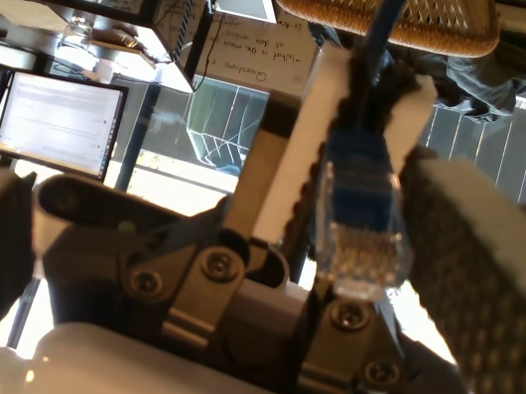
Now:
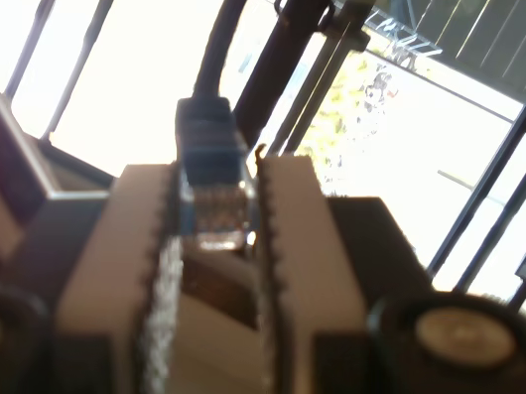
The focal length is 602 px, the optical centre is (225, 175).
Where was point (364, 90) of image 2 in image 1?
hidden
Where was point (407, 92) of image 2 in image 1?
hidden
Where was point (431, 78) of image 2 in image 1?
hidden
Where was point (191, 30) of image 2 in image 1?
hidden
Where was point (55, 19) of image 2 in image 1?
hidden
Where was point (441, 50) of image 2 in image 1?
hidden
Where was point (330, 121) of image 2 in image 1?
hidden
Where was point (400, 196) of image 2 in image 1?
hidden
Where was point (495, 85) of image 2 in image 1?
hidden
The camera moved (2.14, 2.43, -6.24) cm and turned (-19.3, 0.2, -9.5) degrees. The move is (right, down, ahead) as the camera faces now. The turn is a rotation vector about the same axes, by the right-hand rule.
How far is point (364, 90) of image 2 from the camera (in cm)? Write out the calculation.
Match in image 1: hidden, so can't triangulate
Depth: about 305.5 cm
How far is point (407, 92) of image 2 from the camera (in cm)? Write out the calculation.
Match in image 1: hidden, so can't triangulate
Depth: about 302.2 cm
